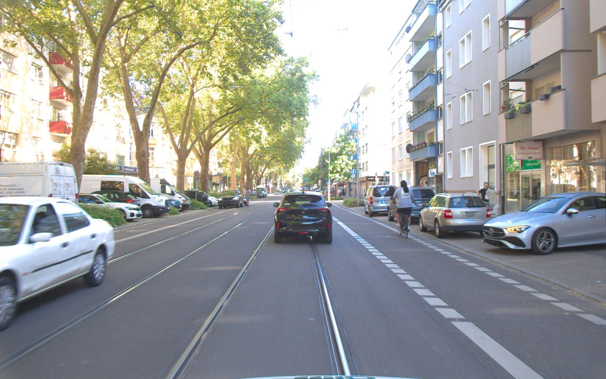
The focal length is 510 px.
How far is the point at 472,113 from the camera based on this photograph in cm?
3184

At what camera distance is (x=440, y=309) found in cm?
684

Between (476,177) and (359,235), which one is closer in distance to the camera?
(359,235)

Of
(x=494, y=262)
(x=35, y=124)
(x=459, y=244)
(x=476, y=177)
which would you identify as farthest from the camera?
(x=35, y=124)

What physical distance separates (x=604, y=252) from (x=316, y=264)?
7.16 metres

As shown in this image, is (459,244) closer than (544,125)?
Yes

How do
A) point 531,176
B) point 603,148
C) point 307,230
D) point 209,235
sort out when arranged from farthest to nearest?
1. point 531,176
2. point 603,148
3. point 209,235
4. point 307,230

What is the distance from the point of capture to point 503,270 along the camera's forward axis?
10652 mm

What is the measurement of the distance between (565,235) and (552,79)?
11948 mm

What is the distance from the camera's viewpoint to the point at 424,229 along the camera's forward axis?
19.9 metres

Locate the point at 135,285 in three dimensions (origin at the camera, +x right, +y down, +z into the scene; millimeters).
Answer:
(-2789, 1534, 8255)

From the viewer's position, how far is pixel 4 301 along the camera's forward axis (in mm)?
5593

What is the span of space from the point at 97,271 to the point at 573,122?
17.1 m

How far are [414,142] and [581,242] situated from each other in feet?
118

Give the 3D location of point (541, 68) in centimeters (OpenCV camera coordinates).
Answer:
(1004, -481, 2187)

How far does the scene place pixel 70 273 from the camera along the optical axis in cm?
709

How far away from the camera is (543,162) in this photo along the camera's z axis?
75.5ft

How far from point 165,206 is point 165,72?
8.74 m

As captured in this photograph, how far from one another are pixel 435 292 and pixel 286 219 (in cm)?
664

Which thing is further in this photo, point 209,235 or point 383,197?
point 383,197

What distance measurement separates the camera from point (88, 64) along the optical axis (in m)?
26.3

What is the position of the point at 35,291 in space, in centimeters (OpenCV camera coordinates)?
(-333, 122, 622)

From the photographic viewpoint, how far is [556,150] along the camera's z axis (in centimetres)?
2221
